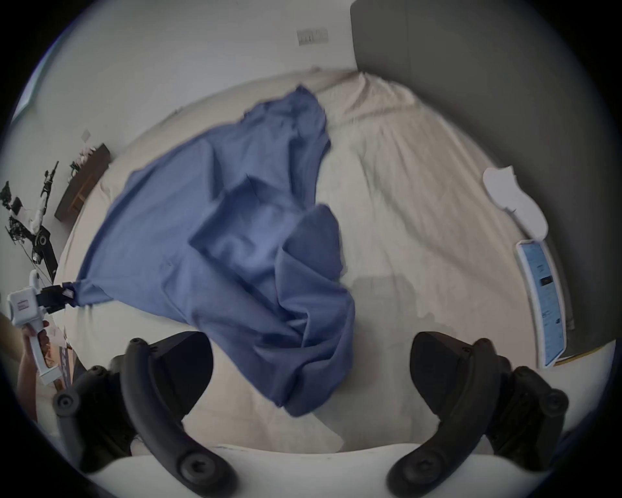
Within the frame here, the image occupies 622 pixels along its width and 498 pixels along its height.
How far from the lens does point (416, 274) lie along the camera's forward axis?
14.6 cm

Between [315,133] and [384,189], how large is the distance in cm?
16.1

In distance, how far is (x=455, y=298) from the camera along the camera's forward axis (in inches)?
5.03

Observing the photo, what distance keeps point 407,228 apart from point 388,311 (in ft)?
0.29

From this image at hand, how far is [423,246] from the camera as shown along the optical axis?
0.518 ft

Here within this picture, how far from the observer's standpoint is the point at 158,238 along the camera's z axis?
21.2 cm

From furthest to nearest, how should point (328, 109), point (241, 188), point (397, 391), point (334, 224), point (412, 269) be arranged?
point (328, 109) → point (241, 188) → point (334, 224) → point (412, 269) → point (397, 391)

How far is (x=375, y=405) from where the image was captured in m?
0.10

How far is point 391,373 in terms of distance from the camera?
0.11 meters

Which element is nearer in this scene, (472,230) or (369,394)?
(369,394)

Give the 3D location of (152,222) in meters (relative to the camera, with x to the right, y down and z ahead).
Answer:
(-0.265, -0.046, 0.233)

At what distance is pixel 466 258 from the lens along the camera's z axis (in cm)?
14.3

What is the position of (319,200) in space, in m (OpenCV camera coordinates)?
(0.010, -0.054, 0.198)

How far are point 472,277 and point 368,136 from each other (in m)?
0.25

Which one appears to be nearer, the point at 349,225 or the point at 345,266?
the point at 345,266

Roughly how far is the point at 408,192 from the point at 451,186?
0.242 feet

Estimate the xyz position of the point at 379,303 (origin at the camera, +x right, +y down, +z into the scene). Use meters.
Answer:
(0.056, 0.044, 0.139)

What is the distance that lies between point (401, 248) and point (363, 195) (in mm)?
75

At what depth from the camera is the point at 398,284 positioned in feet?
0.47

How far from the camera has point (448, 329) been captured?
0.12 m

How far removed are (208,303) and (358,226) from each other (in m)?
0.18

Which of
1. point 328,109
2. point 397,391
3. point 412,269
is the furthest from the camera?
point 328,109

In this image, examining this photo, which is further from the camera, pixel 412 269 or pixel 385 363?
pixel 412 269
